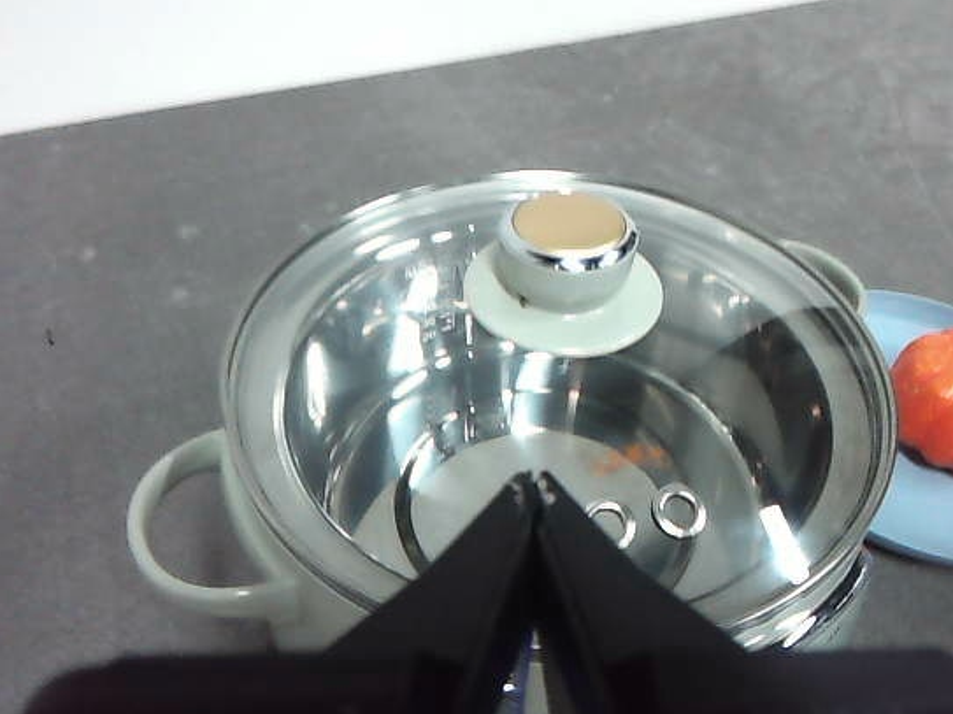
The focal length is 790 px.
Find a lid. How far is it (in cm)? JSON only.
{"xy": [723, 442], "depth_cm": 36.3}
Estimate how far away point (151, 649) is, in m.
0.352
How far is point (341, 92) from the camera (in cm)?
74.6
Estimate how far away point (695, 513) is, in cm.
36.2
